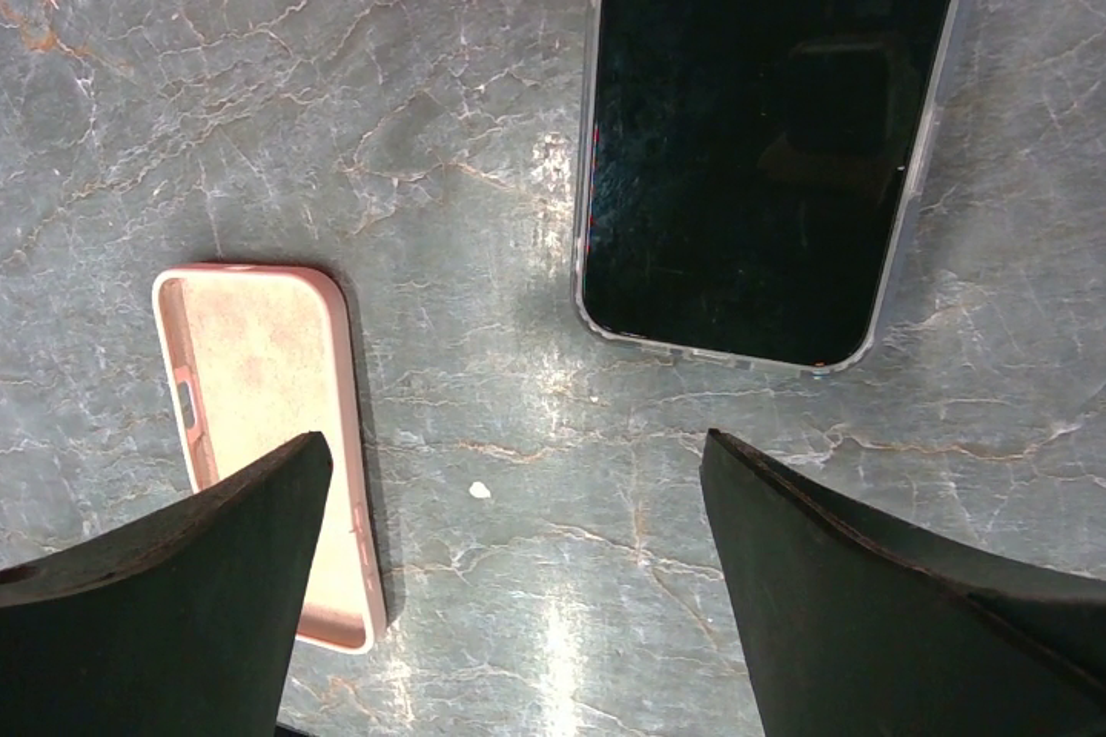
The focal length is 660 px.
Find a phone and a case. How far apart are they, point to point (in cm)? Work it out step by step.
Phone: at (762, 100), depth ≈ 14.4 cm
Case: at (251, 321), depth ≈ 23.2 cm
Gap in the image plane ≈ 15.4 cm
Depth gap = 23.2 - 14.4 = 8.8 cm
Total distance = √(gap in the image plane² + depth gap²) = √(15.4² + 8.8²) = 17.7 cm
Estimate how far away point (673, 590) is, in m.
0.205
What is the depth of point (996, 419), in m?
0.156
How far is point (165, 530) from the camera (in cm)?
9.1
